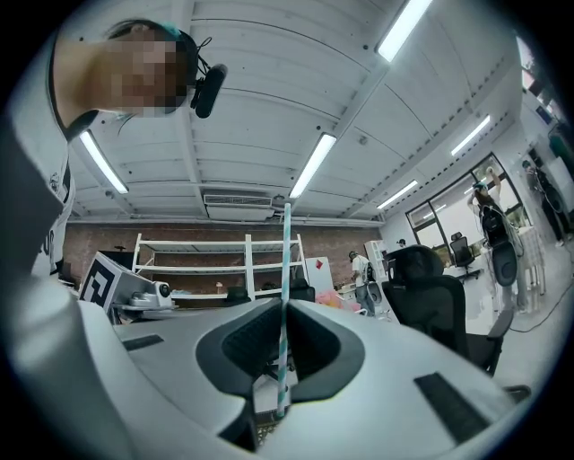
estimated 3D distance, the spot at pixel (406,175) to the spot at pixel (283,172) = 2.83 m
depth at the spot at pixel (187,252) = 2.19 m
the spot at pixel (283,172) z distance from camera = 2.12 m
the spot at pixel (406,175) camera distance = 2.40 m
the spot at pixel (260,166) depth estimate = 1.94 m
the spot at pixel (316,218) vs the spot at pixel (351,166) nearer = the spot at pixel (351,166)
dist the spot at pixel (351,166) to the spot at pixel (238,249) = 2.52 m
the spot at pixel (238,249) observed depth = 2.37 m
